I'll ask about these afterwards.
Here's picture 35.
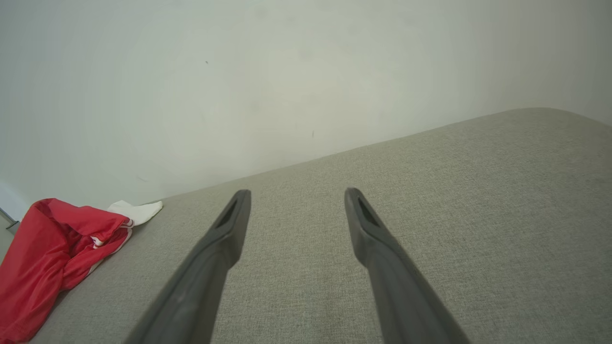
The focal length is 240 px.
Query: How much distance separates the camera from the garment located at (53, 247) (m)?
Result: 0.360 m
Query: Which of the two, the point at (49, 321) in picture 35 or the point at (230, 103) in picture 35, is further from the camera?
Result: the point at (230, 103) in picture 35
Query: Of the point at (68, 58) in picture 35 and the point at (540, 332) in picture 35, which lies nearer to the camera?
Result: the point at (540, 332) in picture 35
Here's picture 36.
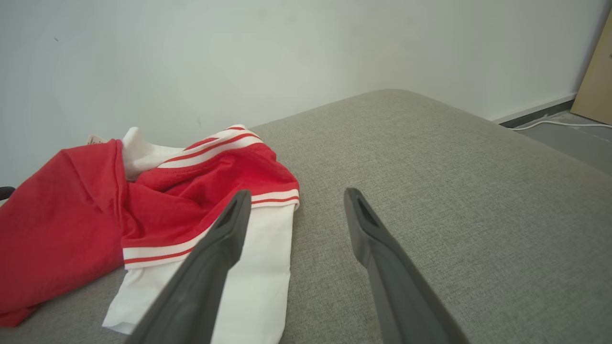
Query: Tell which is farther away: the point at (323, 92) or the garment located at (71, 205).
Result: the point at (323, 92)
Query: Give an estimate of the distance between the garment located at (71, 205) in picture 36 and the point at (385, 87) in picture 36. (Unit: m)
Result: 0.636 m
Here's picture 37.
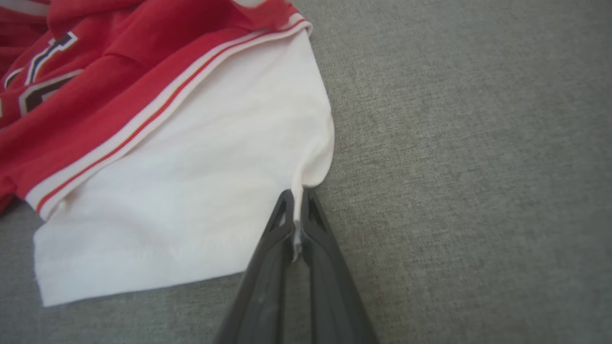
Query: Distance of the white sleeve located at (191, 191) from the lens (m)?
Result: 0.094 m
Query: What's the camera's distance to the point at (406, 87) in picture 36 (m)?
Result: 0.617 m
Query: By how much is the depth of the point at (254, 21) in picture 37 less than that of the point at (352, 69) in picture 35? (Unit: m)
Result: 0.393 m
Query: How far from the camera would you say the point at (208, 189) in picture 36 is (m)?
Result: 0.211 m
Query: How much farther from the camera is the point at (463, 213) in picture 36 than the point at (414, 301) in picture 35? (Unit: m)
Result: 0.124 m
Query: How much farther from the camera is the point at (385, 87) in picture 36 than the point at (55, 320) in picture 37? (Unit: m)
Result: 0.523 m
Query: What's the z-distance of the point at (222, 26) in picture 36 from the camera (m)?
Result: 0.467 m
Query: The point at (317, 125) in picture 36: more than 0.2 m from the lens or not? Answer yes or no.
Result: yes
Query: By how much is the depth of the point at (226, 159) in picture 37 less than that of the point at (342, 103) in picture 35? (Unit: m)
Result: 0.440 m
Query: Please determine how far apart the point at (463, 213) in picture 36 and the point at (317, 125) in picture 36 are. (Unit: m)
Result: 0.231 m
